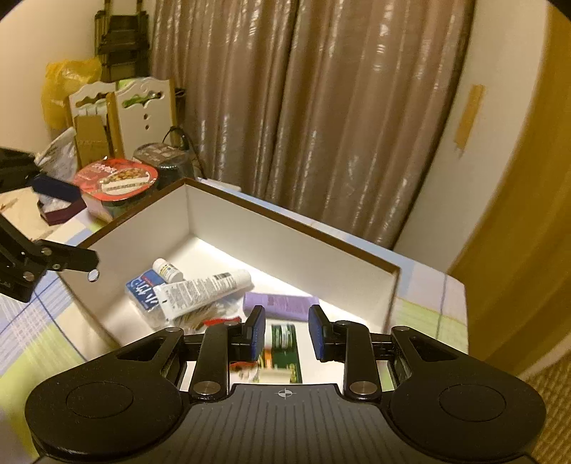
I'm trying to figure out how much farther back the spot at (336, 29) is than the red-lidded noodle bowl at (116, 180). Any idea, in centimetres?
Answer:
Approximately 51.2 cm.
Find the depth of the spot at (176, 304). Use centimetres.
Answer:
The spot at (176, 304) sits about 29.5 cm away.
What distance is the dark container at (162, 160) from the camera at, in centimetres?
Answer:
47.5 cm or so.
